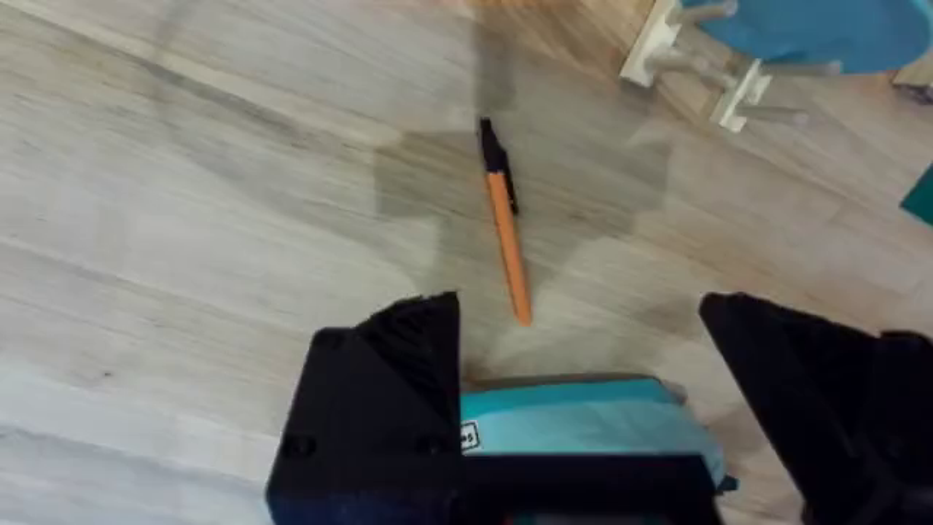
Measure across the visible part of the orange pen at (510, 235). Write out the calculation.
Actual span: about 14.4 cm
Opposite edges: (487, 119), (528, 325)
Span in the image = sqrt((528 - 487)^2 + (325 - 119)^2) = 210 px
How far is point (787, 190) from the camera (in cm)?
36.2
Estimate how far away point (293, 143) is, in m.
0.319
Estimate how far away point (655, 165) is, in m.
0.346
